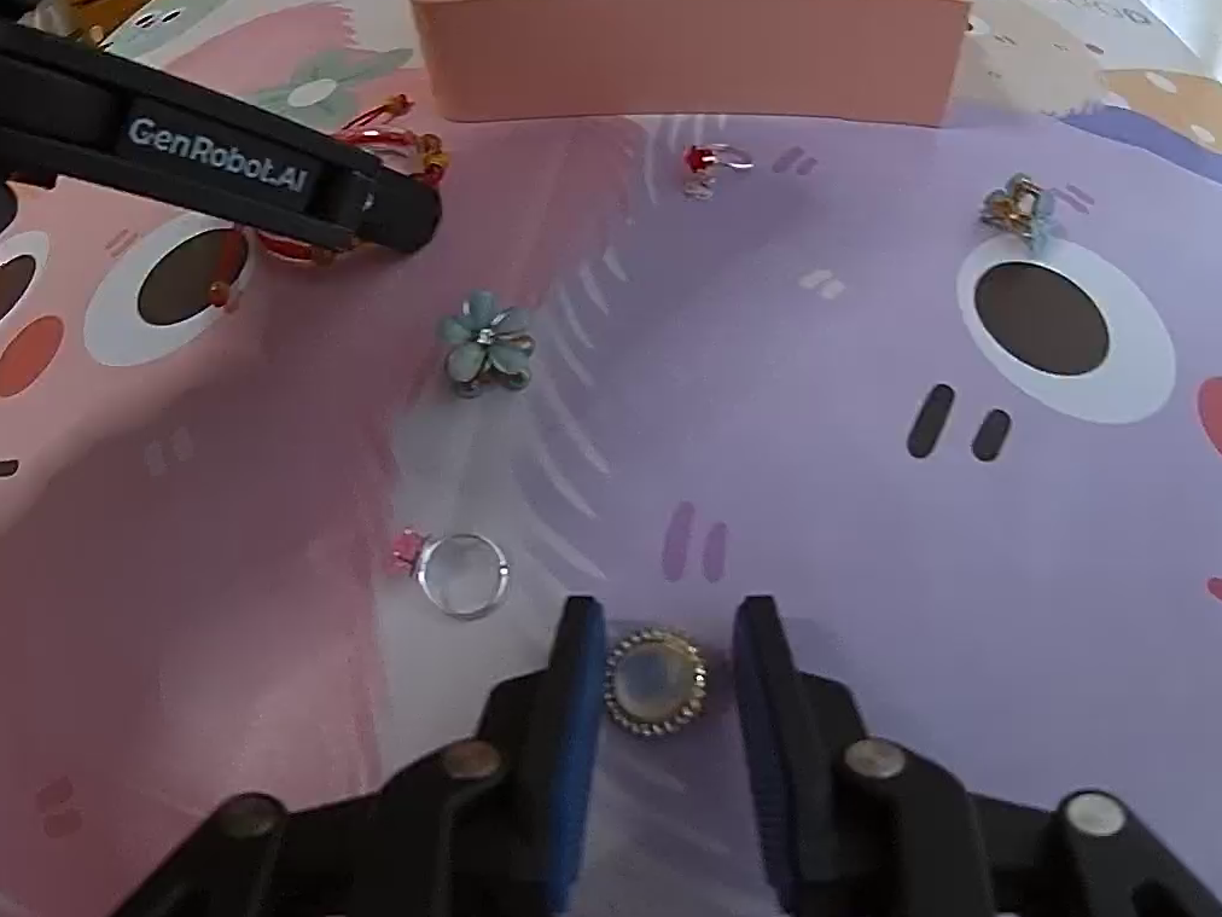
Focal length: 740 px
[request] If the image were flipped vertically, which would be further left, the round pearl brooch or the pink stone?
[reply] the pink stone
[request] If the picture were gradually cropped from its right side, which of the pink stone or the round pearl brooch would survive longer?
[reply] the pink stone
